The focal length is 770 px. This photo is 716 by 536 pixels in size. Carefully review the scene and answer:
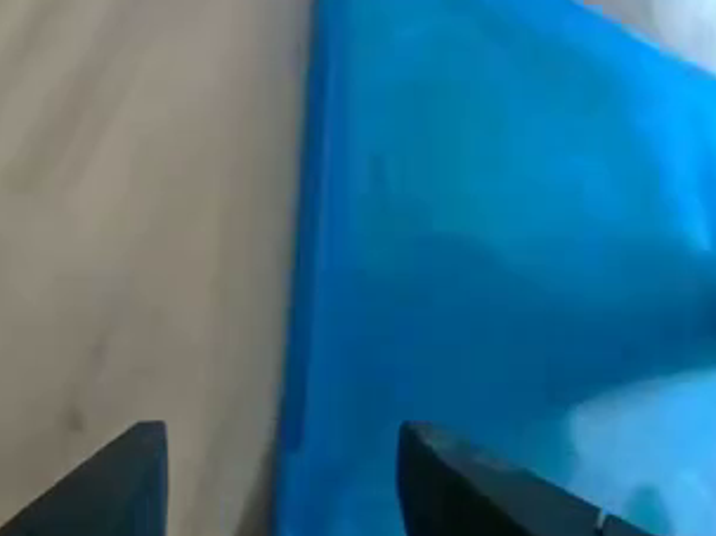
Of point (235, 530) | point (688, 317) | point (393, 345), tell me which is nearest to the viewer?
point (235, 530)

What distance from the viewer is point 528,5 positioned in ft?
0.70

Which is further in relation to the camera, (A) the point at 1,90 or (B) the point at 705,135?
(B) the point at 705,135

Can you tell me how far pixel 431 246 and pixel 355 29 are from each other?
5.1 centimetres

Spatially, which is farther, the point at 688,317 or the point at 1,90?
the point at 688,317

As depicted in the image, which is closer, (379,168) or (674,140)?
(379,168)

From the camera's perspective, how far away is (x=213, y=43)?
0.15 meters

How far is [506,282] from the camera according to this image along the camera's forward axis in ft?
0.55

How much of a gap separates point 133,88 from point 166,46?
0.044 ft

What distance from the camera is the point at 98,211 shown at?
0.12m

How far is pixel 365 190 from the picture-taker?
0.513ft

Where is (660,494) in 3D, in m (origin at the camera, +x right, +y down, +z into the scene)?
(0.061, 0.047, 0.169)

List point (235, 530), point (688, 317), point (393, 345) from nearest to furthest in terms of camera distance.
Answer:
point (235, 530) < point (393, 345) < point (688, 317)

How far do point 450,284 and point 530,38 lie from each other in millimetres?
81

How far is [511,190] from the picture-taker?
18.1 centimetres

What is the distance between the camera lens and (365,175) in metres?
0.16

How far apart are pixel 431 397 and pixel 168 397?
51 mm

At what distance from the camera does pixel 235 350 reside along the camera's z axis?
0.415 feet

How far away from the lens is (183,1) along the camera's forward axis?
0.15 m

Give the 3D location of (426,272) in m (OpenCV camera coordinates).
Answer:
(0.013, 0.001, 0.157)

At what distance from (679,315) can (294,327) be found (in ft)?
0.34

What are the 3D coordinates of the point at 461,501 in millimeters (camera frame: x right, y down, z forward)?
(11, 25, 85)

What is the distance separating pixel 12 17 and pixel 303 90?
0.192 feet
